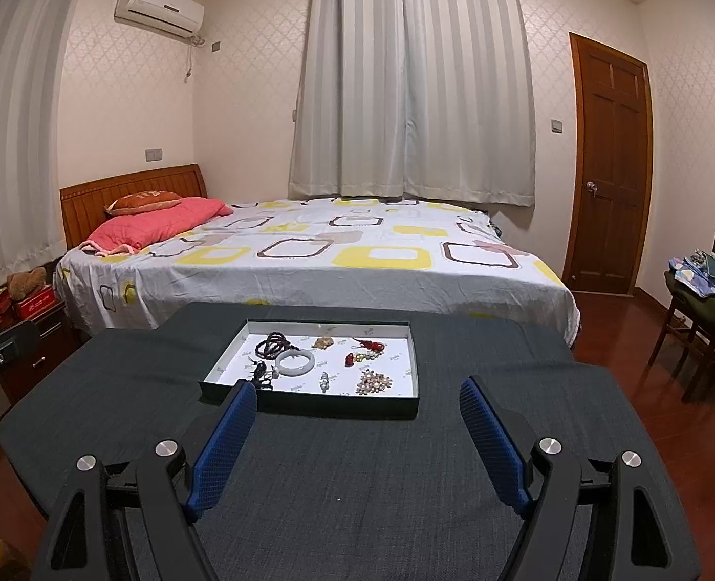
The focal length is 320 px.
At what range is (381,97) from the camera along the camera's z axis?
176.3 cm

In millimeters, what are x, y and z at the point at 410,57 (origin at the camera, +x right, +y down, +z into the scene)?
(338, -1524, 1609)

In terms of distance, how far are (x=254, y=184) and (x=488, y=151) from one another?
1677mm

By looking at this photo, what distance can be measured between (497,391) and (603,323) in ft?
5.94

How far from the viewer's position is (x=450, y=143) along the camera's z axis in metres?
1.78

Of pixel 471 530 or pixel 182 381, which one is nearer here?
pixel 471 530

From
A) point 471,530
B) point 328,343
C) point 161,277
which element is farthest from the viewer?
point 161,277

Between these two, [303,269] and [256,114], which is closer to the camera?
[303,269]

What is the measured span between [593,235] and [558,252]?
340 millimetres

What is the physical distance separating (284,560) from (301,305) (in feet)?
2.04

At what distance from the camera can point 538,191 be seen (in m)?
1.84

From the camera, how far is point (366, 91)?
175.0 cm

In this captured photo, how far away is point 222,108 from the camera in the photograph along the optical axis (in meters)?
2.00

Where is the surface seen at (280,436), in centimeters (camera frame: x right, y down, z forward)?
(-10.2, 19.0, 37.2)

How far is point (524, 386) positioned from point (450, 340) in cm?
18.8

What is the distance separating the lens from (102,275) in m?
0.94

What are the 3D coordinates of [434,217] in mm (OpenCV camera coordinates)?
(381, -366, 1504)

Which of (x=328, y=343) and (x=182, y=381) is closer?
(x=182, y=381)

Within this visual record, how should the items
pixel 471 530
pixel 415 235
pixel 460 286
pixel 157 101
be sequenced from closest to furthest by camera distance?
pixel 471 530 < pixel 460 286 < pixel 415 235 < pixel 157 101

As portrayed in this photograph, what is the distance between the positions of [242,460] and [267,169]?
2.19m

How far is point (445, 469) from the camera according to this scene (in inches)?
12.46

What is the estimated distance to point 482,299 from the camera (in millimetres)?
706

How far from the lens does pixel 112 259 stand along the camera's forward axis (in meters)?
0.99
